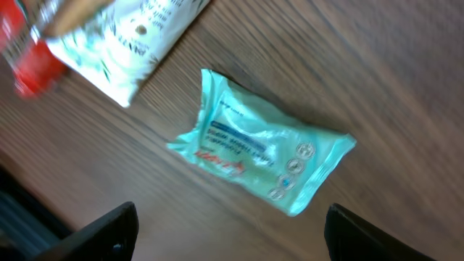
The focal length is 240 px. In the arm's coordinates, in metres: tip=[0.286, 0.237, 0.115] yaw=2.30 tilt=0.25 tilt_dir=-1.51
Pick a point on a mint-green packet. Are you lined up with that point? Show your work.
Mint-green packet: at (272, 154)
Spot straight below the gripper: (254, 141)
Offset right in the picture ~ 0.015 m
Offset up in the picture ~ -0.010 m
Picture right, in the arm's axes = (cos(yaw), sin(yaw)) = (cos(2.30), sin(2.30)) = (-0.666, 0.746)
Picture up, in the arm's axes = (-sin(yaw), cos(yaw)) = (-0.746, -0.666)
Move = offset right * picture right + offset up * picture up = 0.015 * (-0.666, 0.746) + (-0.010) * (-0.746, -0.666) = (-0.003, 0.018) m
Goal = tip + move = (0.286, 0.237) + (-0.003, 0.018) = (0.283, 0.255) m
Distance to move = sqrt((-0.003)**2 + 0.018**2) = 0.018 m
Lined up (within 0.02 m)? 0.018 < 0.02, so yes
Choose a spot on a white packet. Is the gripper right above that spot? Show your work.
White packet: at (114, 50)
Spot straight below the gripper: (254, 141)
Offset right in the picture ~ -0.107 m
Offset up in the picture ~ 0.068 m
Picture right, in the arm's axes = (cos(yaw), sin(yaw)) = (cos(2.30), sin(2.30)) = (-0.666, 0.746)
Picture up, in the arm's axes = (-sin(yaw), cos(yaw)) = (-0.746, -0.666)
Move = offset right * picture right + offset up * picture up = -0.107 * (-0.666, 0.746) + 0.068 * (-0.746, -0.666) = (0.021, -0.125) m
Goal = tip + move = (0.286, 0.237) + (0.021, -0.125) = (0.307, 0.112) m
Distance to move = sqrt(0.021**2 + (-0.125)**2) = 0.127 m
Lined up (within 0.02 m)? 0.127 >= 0.02, so no
